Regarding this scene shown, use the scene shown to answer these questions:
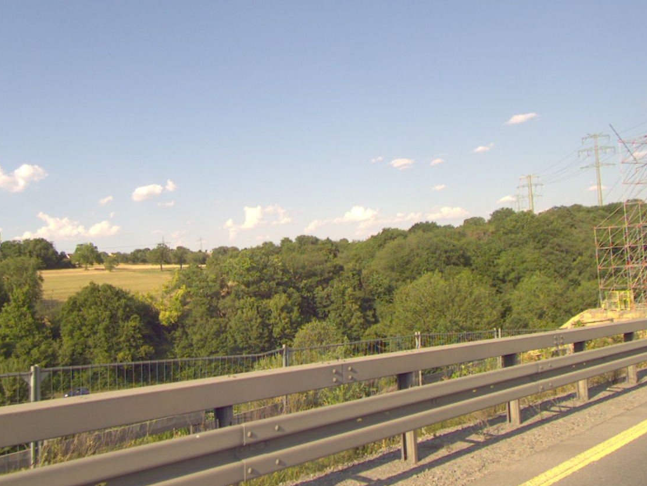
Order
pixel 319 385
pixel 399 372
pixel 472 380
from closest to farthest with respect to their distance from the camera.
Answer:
pixel 472 380 < pixel 319 385 < pixel 399 372

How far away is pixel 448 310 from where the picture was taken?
63800mm

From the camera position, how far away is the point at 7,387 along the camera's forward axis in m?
38.9

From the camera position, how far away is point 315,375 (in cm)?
5630

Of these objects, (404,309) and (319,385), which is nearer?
(319,385)

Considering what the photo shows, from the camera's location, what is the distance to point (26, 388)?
41.5 meters

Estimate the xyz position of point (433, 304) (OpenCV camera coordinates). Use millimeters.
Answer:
(11223, 6333, 63686)

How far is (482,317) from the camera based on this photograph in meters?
60.6

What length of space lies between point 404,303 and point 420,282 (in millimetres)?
2727

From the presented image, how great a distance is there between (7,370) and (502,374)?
39.1m

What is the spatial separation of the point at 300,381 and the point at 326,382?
2444 mm

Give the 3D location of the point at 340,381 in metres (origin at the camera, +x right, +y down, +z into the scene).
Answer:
(1.42, 12.23, 53.78)

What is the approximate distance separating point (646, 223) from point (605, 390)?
63224 mm

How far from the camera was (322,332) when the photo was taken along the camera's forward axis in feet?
195

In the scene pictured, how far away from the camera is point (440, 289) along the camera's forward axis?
210 ft

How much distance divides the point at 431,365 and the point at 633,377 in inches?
2024

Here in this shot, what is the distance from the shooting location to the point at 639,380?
938 centimetres

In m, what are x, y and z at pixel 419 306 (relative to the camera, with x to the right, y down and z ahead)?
(9.74, 6.41, 63.15)

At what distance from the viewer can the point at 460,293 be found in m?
62.8

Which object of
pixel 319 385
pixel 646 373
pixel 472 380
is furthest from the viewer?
pixel 319 385

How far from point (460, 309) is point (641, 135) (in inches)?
915

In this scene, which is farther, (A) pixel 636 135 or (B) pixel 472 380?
(A) pixel 636 135
